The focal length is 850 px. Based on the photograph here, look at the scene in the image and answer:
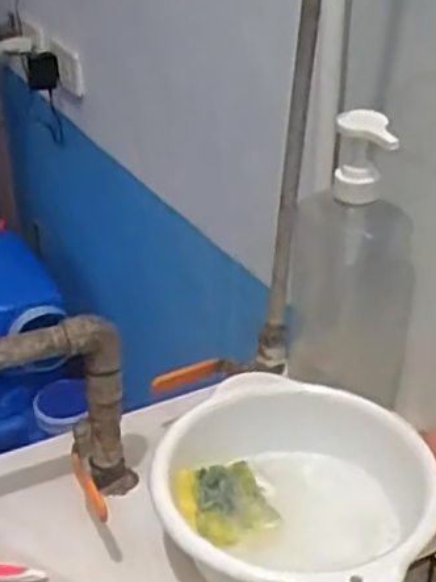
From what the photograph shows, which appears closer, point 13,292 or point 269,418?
point 269,418

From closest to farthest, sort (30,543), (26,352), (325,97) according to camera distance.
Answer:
(26,352), (30,543), (325,97)

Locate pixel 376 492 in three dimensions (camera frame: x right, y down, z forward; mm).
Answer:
(123, 157, 652)

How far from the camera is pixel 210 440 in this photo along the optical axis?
0.678 meters

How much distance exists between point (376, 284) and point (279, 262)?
0.292 ft

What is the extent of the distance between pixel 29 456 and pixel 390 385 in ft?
1.067

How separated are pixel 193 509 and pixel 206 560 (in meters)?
0.088

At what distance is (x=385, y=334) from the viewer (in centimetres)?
72.5

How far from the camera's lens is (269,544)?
61.9cm

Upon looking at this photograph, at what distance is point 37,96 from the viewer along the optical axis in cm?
159.5

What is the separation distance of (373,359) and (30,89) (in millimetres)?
1069

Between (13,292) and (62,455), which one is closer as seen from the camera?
(62,455)

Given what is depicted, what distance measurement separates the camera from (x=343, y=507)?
2.123 ft

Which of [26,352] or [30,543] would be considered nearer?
[26,352]

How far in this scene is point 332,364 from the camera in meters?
0.759

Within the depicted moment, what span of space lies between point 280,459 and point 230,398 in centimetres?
6.5

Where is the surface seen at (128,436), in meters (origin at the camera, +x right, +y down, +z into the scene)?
(-0.082, 0.132, 0.760)

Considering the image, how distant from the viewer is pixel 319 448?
68.7 cm

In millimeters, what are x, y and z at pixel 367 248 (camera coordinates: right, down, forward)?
(118, -33, 669)

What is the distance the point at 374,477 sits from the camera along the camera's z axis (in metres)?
0.669

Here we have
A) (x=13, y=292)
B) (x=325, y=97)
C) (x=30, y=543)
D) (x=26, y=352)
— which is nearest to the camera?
(x=26, y=352)

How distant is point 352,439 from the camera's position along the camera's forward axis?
677 millimetres

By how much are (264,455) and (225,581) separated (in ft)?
0.534
